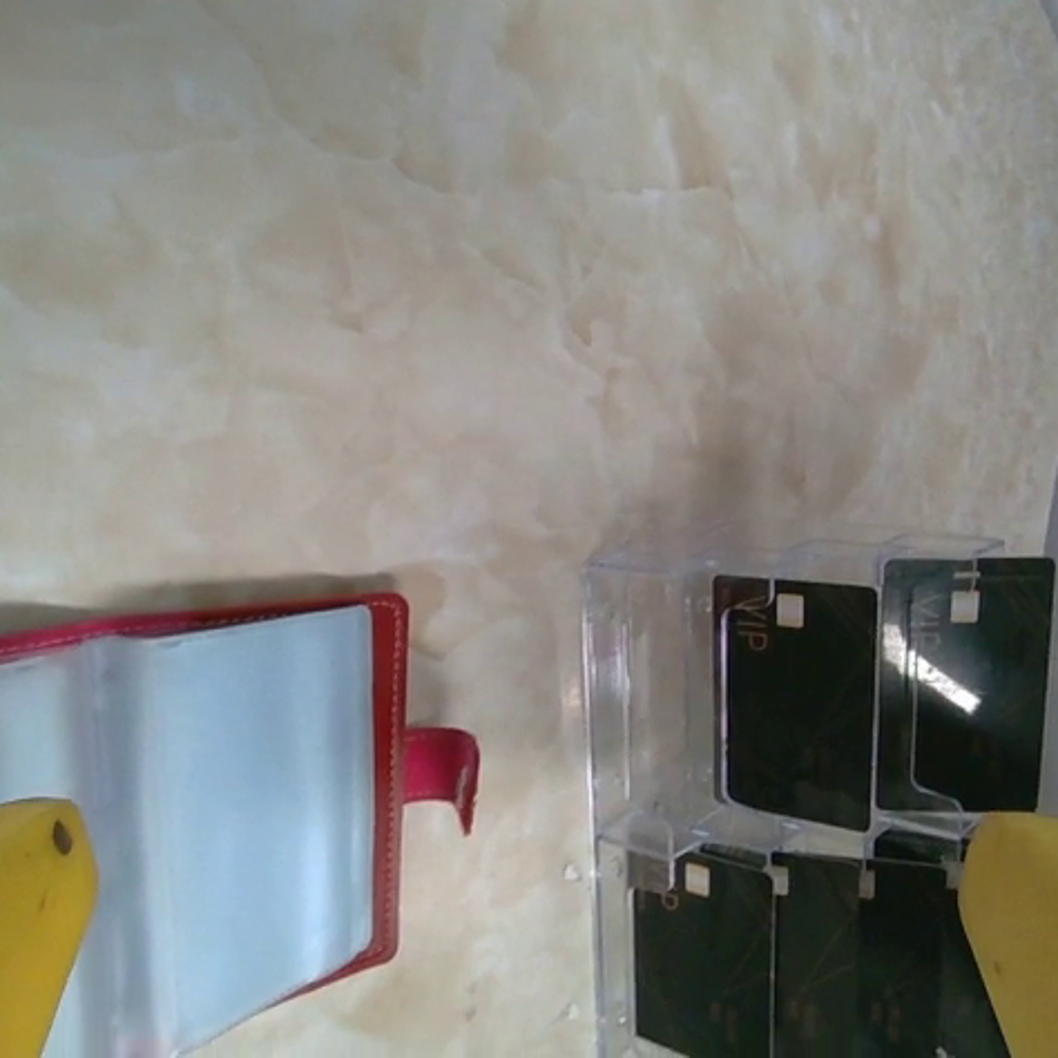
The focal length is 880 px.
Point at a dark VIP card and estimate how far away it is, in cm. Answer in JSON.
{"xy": [800, 643], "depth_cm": 29.1}
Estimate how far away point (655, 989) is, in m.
0.321
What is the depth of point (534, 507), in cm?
27.5
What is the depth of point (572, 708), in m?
0.297
